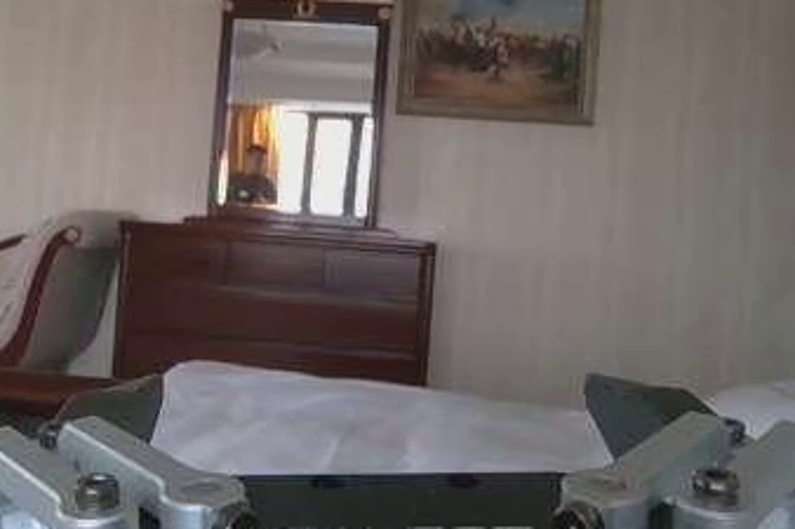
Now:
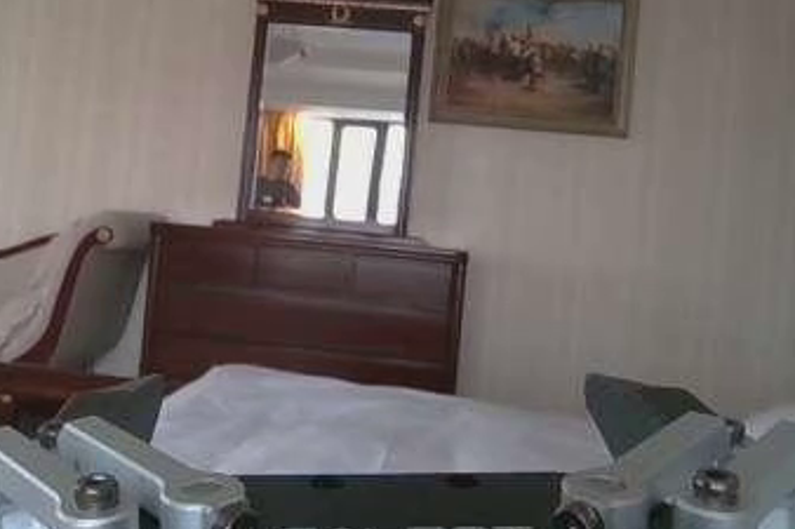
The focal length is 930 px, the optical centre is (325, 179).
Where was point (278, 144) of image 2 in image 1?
[254, 139]
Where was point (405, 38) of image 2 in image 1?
[371, 31]
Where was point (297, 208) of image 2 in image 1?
[273, 202]
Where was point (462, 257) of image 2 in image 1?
[431, 248]
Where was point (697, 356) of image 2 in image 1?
[665, 340]
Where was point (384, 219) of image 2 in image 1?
[357, 212]
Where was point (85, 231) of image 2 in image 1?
[54, 231]
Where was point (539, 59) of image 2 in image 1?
[504, 50]
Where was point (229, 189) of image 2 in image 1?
[199, 185]
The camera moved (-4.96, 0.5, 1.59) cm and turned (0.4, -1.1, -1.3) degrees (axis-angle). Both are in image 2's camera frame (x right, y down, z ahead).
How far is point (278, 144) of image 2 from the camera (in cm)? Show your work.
Same point in image 1: (254, 139)
Lens distortion: small
Corrected for the turn = (254, 139) rotated by (-0.4, 1.1, 1.3) degrees = (273, 144)
Shift in x = 273 - 278 = -5 px, too small to triangulate
Estimated depth ≈ 365.7 cm
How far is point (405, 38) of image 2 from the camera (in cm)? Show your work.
Same point in image 1: (371, 31)
Lens distortion: small
Corrected for the turn = (371, 31) rotated by (-0.4, 1.1, 1.3) degrees = (392, 39)
Shift in x = 392 - 405 = -13 px
Pixels from centre = 392 - 325 = 67 px
Depth = (focal length × move right - pixels from centre × move ahead) / shift = (930 × (-4.96) - 67 × 1.59) / (-13) = (-4612.8 - 106.53) / (-13) = -4719.33 / (-13) = 363.0 cm
